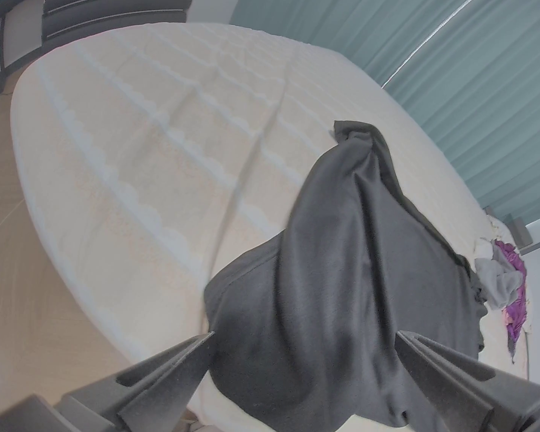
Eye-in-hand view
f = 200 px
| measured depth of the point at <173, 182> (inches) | 6.4 |
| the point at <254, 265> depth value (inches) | 5.5 |
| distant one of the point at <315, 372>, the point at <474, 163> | point at <474, 163> |
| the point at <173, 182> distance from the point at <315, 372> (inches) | 7.3 |
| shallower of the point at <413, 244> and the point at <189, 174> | point at <189, 174> |
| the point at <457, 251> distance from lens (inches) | 12.7 |
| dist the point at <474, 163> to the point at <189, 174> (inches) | 71.2 |
